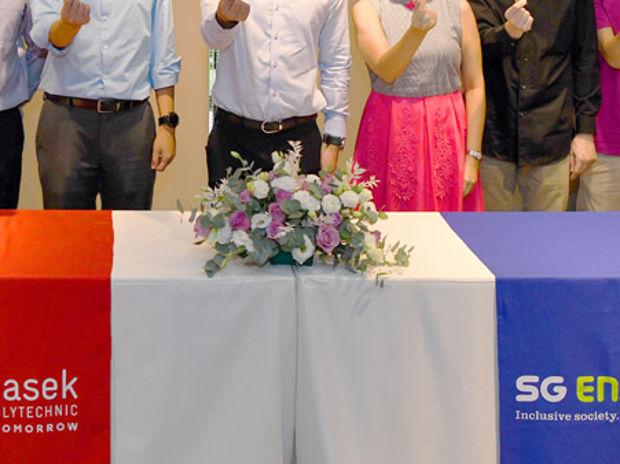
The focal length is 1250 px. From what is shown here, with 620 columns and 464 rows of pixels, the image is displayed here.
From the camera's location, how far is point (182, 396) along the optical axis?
131 inches

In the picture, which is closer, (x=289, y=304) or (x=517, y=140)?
(x=289, y=304)

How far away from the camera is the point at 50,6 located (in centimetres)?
431

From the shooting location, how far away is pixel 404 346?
11.0 feet

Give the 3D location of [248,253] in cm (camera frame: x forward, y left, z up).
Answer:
(332, 16, -6)

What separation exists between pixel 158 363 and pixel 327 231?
0.56 metres

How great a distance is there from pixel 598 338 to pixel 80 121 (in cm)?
194

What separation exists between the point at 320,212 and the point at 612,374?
0.88m

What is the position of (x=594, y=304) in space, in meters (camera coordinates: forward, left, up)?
(3.41, -0.74, -0.19)

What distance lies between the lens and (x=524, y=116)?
4.84 metres

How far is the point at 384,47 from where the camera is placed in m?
4.52

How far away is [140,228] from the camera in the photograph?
3.73 m

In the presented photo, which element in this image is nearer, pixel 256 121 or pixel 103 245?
pixel 103 245

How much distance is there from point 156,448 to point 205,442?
13 centimetres

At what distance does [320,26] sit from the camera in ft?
15.0

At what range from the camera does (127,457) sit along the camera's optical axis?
3.34m

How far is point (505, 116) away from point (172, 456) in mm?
2152

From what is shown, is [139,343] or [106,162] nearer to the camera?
[139,343]

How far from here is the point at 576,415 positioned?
11.3ft

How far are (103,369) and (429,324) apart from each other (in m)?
0.87

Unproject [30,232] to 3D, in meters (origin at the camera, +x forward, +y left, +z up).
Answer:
(3.62, 0.82, 0.00)
